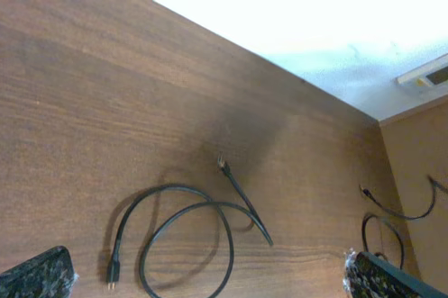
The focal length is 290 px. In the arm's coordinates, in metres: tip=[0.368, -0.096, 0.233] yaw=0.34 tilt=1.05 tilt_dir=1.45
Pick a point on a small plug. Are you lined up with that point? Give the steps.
Small plug: pixel (114, 266)
Spot straight below the gripper: (56, 283)
Error right in the picture ≈ 0.051 m
Error up in the picture ≈ 0.019 m
Picture right, in the arm's axes = (cos(yaw), sin(yaw)) = (cos(0.34), sin(0.34)) = (0.943, 0.333)
Picture up, in the arm's axes = (-sin(yaw), cos(yaw)) = (-0.333, 0.943)
Move = error right × picture right + error up × picture up = 0.051 × (0.943, 0.333) + 0.019 × (-0.333, 0.943) = (0.042, 0.035) m
Goal = tip + move = (0.368, -0.096) + (0.042, 0.035) = (0.410, -0.061) m
Distance to move = √(0.042² + 0.035²) = 0.055 m
Lined up (within 0.02 m)? 0.055 ≥ 0.02, so no
